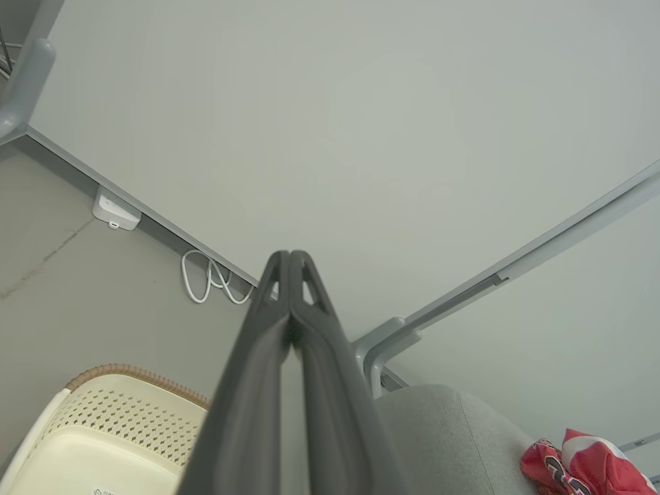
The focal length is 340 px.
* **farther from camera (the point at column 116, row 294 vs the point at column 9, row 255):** the point at column 116, row 294
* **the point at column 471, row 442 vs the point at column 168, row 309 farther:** the point at column 168, row 309
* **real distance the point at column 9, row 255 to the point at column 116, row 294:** 18.1 centimetres
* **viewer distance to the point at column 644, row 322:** 95.9 centimetres
